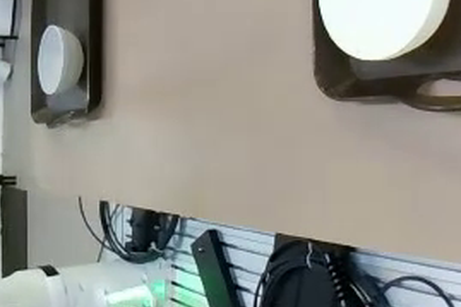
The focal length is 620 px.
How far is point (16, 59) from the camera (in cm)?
417.8
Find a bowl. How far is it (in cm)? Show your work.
Location: (59, 64)
Edges: (59, 26), (59, 93)
Size in the image = 93 - 26 = 67 px
Real size: about 11.2 cm
Depth = focal length * real size / size in the image = 620 * 11.2 / 67 = 103.6 cm
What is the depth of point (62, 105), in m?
1.088
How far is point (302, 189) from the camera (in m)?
0.581
